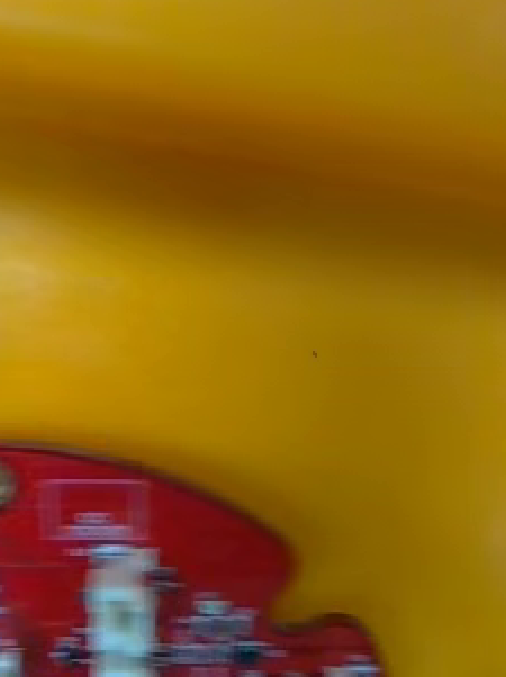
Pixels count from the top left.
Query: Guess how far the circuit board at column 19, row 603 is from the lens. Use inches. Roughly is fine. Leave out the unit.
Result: 4
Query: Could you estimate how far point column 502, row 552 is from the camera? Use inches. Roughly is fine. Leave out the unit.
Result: 4
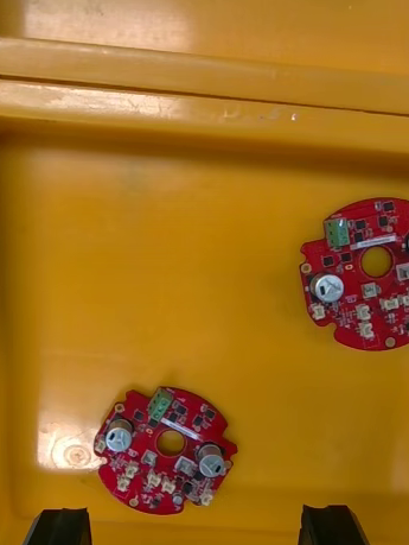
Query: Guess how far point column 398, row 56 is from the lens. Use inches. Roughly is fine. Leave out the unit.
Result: 10
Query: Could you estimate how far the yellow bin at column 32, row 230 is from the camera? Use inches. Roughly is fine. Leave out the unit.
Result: 11
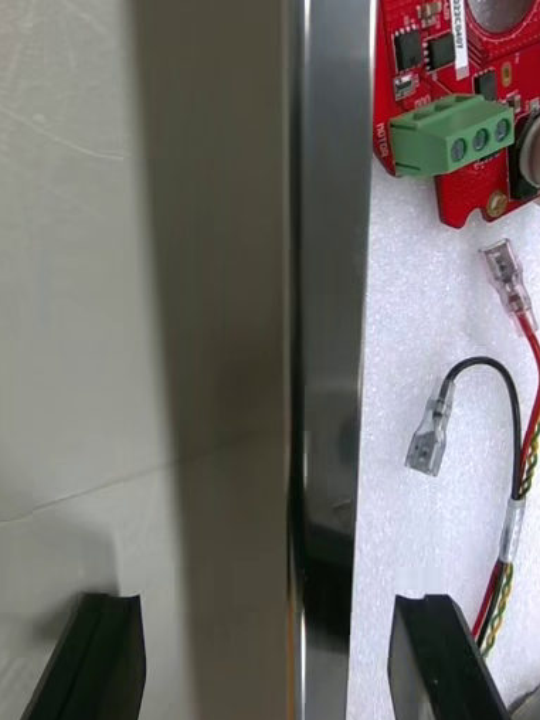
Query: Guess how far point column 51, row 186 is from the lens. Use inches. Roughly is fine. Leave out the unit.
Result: 3
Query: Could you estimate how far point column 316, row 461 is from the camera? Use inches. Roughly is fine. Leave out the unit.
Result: 3
